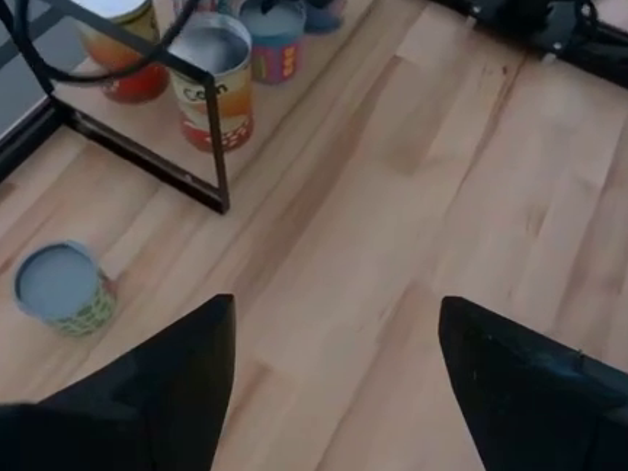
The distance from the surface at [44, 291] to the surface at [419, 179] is 37 cm.
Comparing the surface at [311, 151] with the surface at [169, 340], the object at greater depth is the surface at [311, 151].
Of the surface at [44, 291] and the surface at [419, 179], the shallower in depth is the surface at [44, 291].
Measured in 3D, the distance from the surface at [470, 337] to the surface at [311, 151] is 43 cm.
